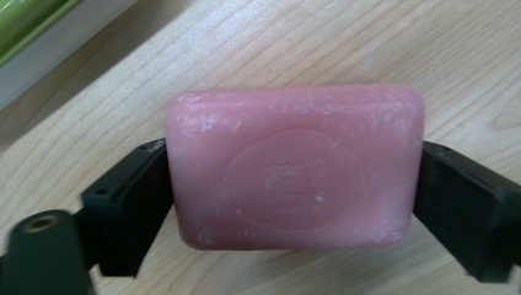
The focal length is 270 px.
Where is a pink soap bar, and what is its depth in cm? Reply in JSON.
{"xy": [294, 160], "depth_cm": 6.9}
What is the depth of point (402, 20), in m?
0.092
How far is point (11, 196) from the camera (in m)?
0.116
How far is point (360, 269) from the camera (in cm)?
11.8
